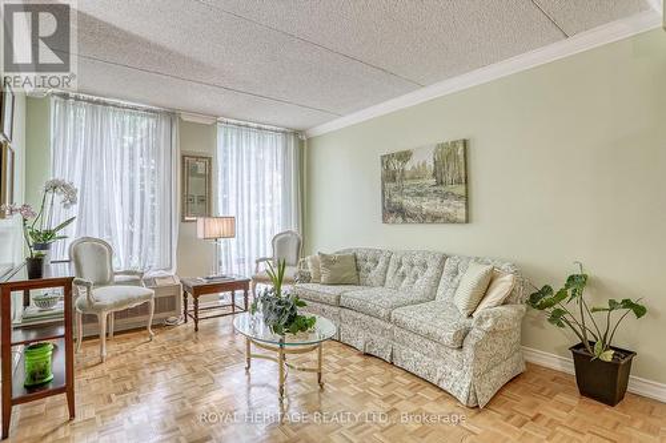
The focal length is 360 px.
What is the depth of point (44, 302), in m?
2.656
